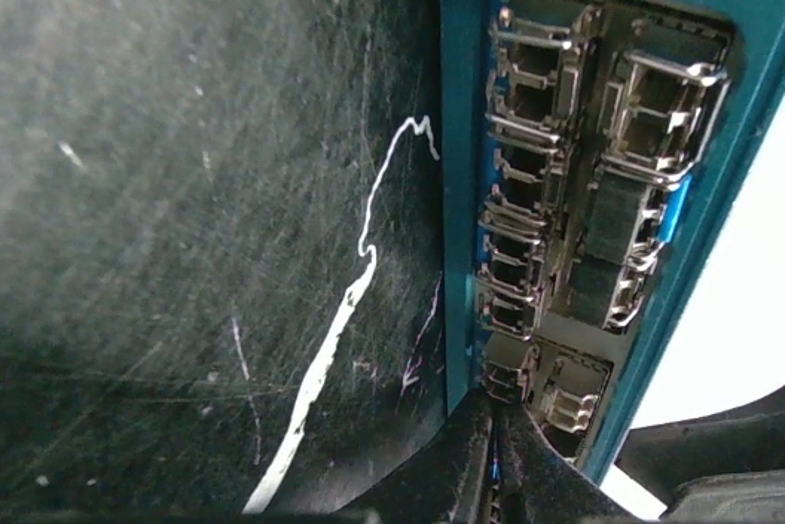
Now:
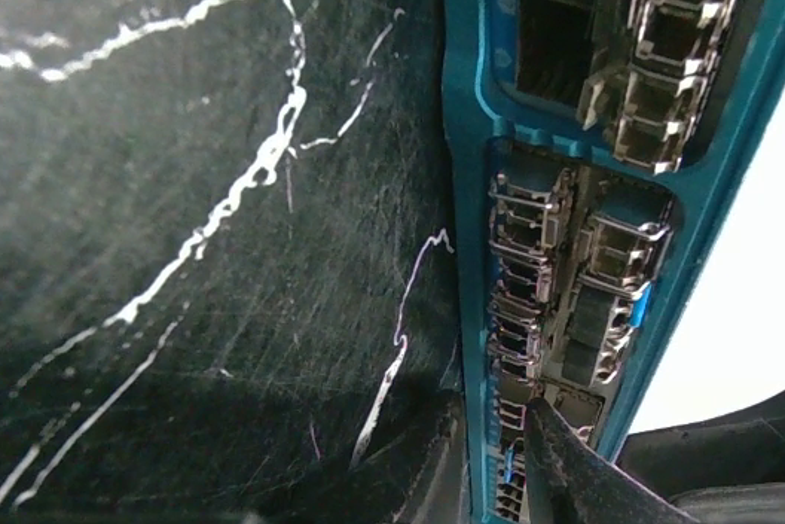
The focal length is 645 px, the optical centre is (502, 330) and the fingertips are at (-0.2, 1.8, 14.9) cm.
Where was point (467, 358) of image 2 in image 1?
[450, 316]
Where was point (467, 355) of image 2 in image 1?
[450, 312]
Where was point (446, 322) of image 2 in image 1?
[427, 256]
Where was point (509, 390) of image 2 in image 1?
[500, 352]
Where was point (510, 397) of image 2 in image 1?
[502, 360]
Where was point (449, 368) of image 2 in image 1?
[428, 324]
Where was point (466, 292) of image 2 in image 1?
[451, 220]
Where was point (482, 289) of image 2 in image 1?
[471, 212]
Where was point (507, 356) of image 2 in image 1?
[502, 293]
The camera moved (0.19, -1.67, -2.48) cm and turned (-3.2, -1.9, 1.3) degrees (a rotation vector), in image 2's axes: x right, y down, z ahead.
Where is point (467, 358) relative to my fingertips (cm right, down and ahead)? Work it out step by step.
Same point in image 1: (450, 316)
Lens distortion: small
Without the rotation = (450, 316) rotated by (3.2, 1.9, -1.3) degrees = (471, 281)
Parallax in y = 281 - 358 = -77 px
Pixels from centre = 281 - 330 = -49 px
Depth = (focal length × move down - pixels from centre × move ahead) / parallax = (645 × (-1.67) - (-49) × (-2.48)) / (-77) = (-1077.15 - 121.52) / (-77) = -1198.67 / (-77) = 15.6 cm
Right of the camera = (x - centre x) × depth / focal length = (467 - 502) × 15.6 / 645 = -0.8 cm
Down from the camera = (y - centre y) × depth / focal length = (358 - 330) × 15.6 / 645 = 0.7 cm
From the fingertips = (right, down, depth) - fingertips = (-0.8, 0.7, 15.6) - (-0.2, 1.8, 14.9) = (-0.6, -1.1, 0.7) cm
Between the fingers? maybe
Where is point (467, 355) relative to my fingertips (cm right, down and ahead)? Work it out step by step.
Same point in image 1: (450, 312)
Lens distortion: small
Without the rotation = (450, 312) rotated by (3.2, 1.9, -1.3) degrees = (471, 277)
Parallax in y = 277 - 355 = -78 px
Pixels from centre = 277 - 330 = -53 px
Depth = (focal length × move down - pixels from centre × move ahead) / parallax = (645 × (-1.67) - (-53) × (-2.48)) / (-78) = (-1077.15 - 131.44) / (-78) = -1208.59 / (-78) = 15.5 cm
Right of the camera = (x - centre x) × depth / focal length = (467 - 502) × 15.5 / 645 = -0.8 cm
Down from the camera = (y - centre y) × depth / focal length = (355 - 330) × 15.5 / 645 = 0.6 cm
From the fingertips = (right, down, depth) - fingertips = (-0.8, 0.6, 15.5) - (-0.2, 1.8, 14.9) = (-0.6, -1.2, 0.6) cm
Between the fingers? maybe
